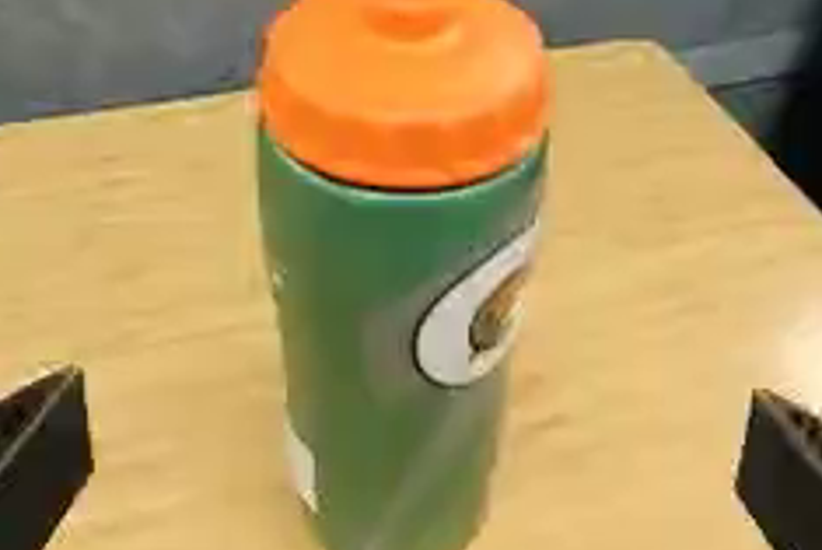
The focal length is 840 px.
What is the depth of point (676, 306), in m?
0.414
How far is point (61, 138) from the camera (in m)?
0.500
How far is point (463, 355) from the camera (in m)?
0.228
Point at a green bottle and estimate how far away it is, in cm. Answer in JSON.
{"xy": [400, 82], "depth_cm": 18.2}
